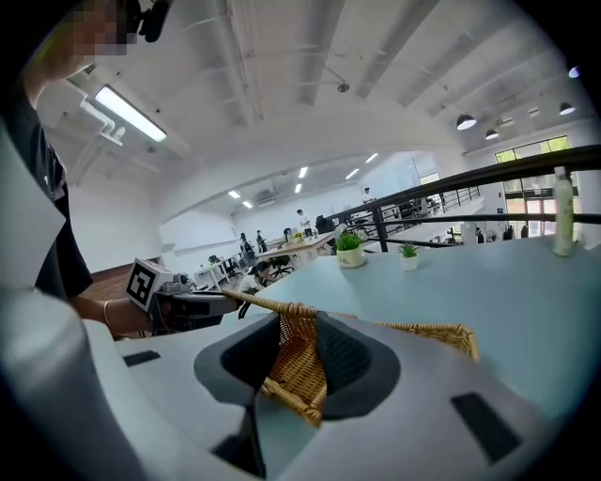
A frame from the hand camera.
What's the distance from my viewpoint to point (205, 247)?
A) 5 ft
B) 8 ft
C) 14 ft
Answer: C
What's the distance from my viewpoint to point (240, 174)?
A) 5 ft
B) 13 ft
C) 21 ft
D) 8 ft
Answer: D
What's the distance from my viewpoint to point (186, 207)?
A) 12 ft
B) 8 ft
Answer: B
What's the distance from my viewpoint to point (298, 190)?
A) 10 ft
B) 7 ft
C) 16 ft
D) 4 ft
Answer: C
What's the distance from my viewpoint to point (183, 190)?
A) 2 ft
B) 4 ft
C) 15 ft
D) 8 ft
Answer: D
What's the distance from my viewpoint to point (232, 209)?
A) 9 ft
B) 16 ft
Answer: B
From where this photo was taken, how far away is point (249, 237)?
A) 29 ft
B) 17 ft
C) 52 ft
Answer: B
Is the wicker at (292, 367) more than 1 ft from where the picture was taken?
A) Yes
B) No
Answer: B
